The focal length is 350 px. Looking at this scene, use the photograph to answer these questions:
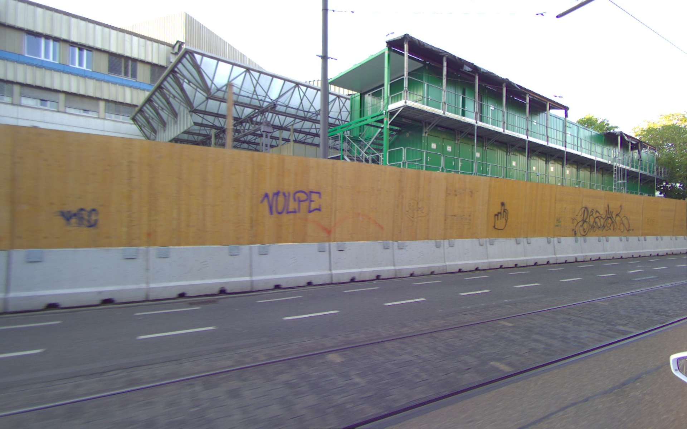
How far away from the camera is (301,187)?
27.8 ft

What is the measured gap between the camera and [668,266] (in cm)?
1241

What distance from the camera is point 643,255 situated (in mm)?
16638

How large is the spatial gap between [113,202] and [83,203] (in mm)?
452

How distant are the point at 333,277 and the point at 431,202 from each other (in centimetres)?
398

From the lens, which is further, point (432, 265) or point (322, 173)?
point (432, 265)

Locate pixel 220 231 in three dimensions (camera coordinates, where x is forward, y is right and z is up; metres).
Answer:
(7.62, -2.71, -0.29)

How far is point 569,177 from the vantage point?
26.1 meters

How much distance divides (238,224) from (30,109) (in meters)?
27.8

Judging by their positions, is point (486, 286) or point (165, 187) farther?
point (486, 286)

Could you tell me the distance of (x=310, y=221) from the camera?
8653 mm

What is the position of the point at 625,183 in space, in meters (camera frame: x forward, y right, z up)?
(33.49, 26.55, 3.11)

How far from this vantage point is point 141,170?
22.2 ft

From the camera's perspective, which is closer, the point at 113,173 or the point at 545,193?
the point at 113,173

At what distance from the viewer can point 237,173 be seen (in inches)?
304

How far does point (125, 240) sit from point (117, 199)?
75 centimetres

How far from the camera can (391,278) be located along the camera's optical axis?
9475 millimetres

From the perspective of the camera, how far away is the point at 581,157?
2640 centimetres

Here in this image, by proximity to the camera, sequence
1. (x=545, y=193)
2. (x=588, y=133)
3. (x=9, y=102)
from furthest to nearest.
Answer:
(x=588, y=133) > (x=9, y=102) > (x=545, y=193)

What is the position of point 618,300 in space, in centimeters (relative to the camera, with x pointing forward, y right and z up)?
(695, 537, -159)

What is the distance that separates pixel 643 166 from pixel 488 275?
3388 cm

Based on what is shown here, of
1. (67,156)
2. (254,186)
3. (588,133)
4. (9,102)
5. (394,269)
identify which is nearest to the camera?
(67,156)

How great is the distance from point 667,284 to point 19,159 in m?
14.0
